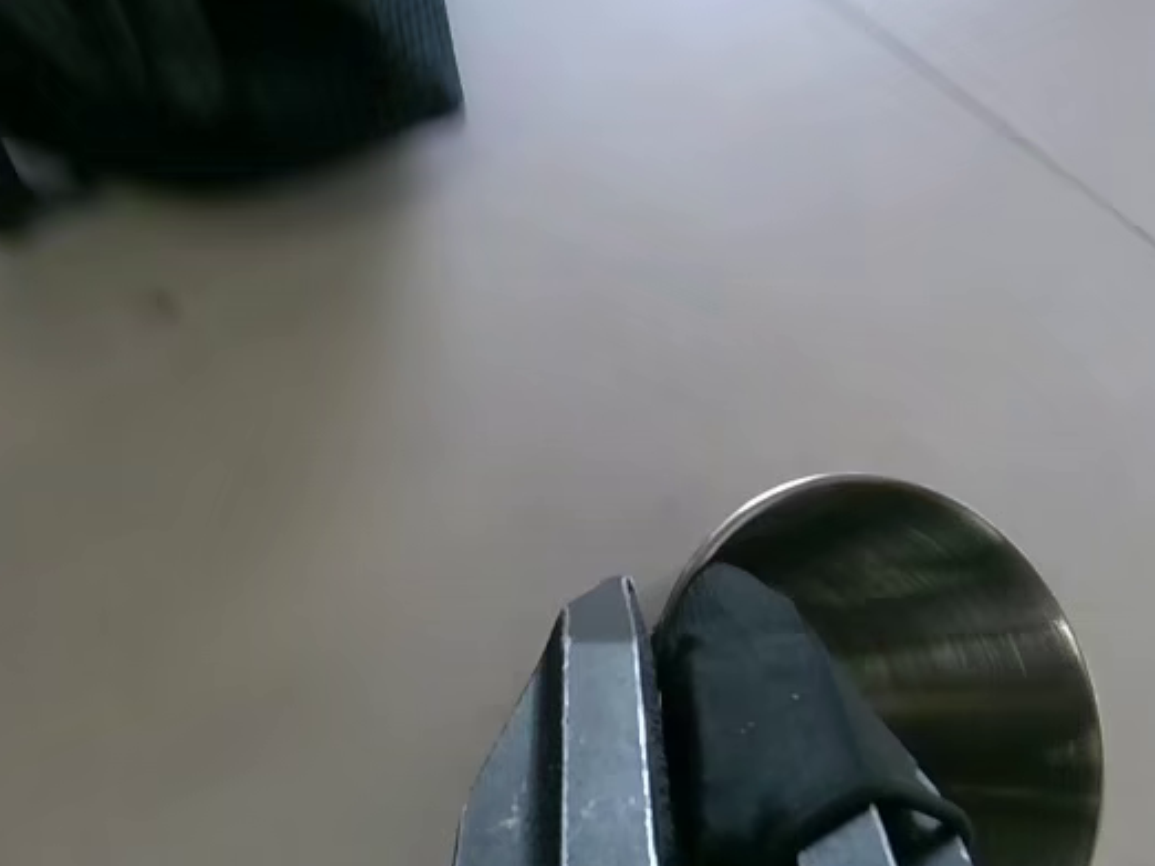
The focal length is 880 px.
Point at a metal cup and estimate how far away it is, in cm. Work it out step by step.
Location: (961, 661)
Edge pixels: (798, 480), (1093, 848)
Size in the image = √((1093 − 798)² + (848 − 480)²) = 472 px
Physical size ≈ 7.4 cm
Depth = focal length × physical size ÷ size in the image = 880 × 7.4 ÷ 472 = 13.8 cm
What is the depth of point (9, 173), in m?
0.189
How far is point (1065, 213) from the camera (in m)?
0.254
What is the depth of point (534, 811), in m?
0.062
